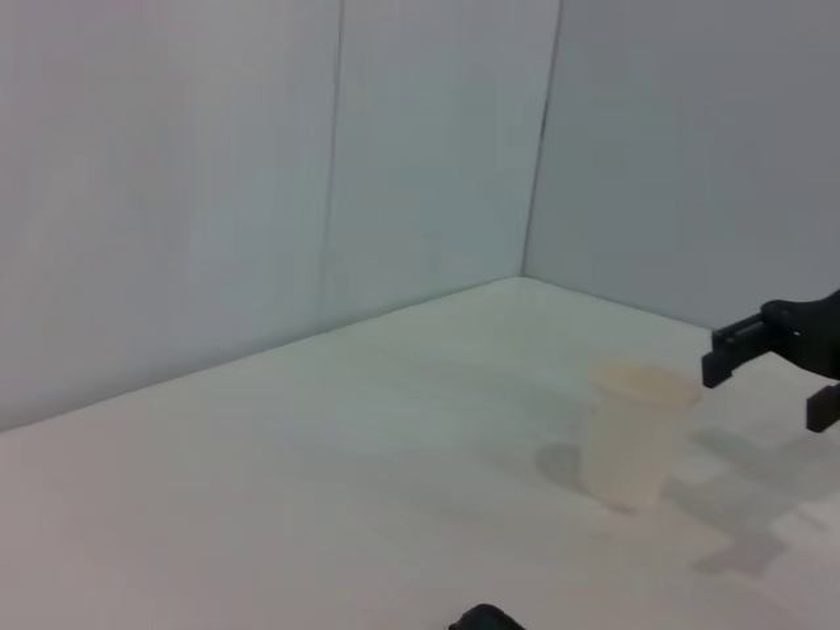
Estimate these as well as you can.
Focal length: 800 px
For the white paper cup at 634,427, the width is fifty-seven millimetres.
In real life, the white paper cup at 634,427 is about ninety-three millimetres long.
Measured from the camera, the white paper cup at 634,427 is four hundred ninety millimetres away.
